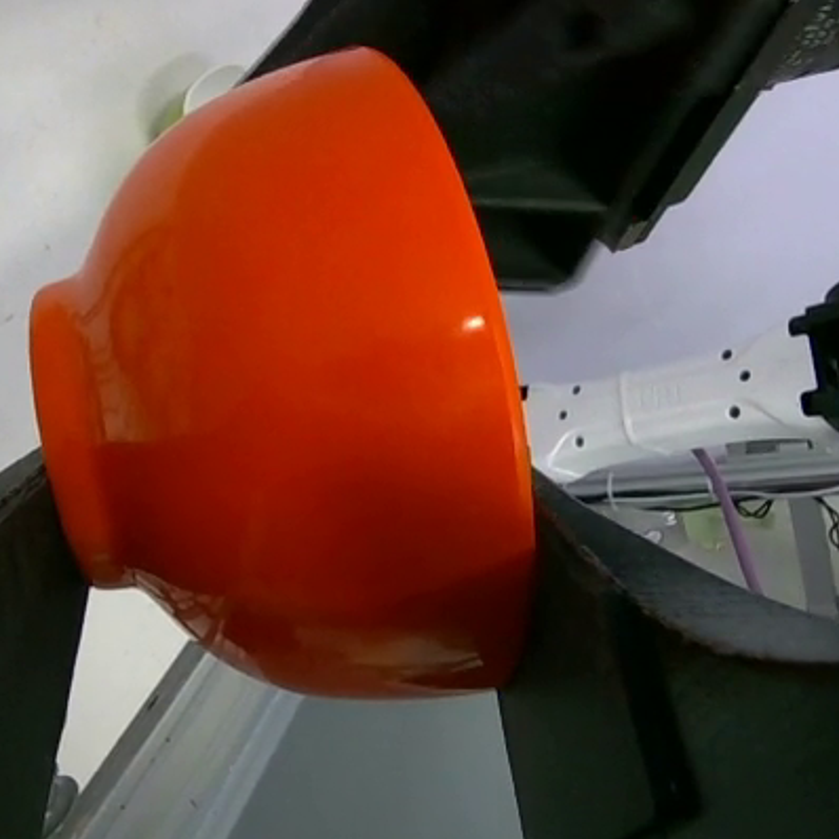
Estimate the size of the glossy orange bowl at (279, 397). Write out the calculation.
Actual size ~ 8.7 cm
Edge pixels: (217, 99), (336, 694)
Size in pixels = sqrt((336 - 217)**2 + (694 - 99)**2) = 607 px
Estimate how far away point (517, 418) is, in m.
0.097
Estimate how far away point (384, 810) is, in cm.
61.1
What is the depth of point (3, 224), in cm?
43.3
